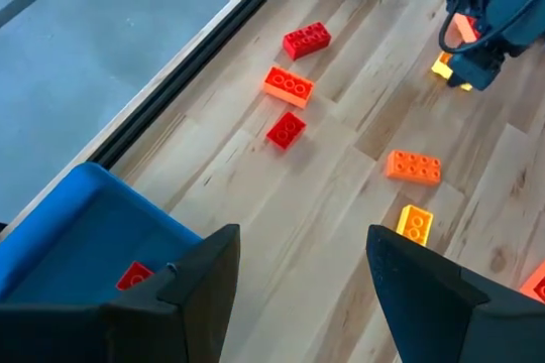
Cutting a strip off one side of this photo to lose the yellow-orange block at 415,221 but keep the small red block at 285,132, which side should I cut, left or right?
right
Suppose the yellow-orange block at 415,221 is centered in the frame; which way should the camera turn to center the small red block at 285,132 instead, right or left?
left
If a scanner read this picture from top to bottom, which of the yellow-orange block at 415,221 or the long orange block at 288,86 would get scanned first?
the long orange block
